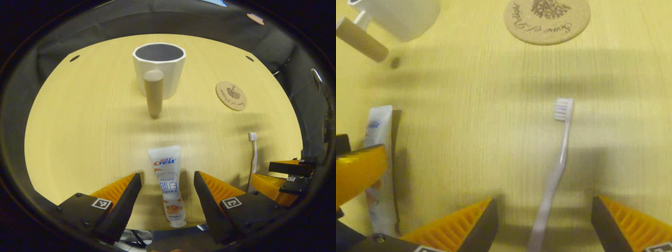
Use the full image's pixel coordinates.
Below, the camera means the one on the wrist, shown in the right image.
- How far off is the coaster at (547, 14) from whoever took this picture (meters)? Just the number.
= 0.191
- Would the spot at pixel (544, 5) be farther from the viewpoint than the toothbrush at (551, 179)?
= yes
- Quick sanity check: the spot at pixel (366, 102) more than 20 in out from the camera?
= no
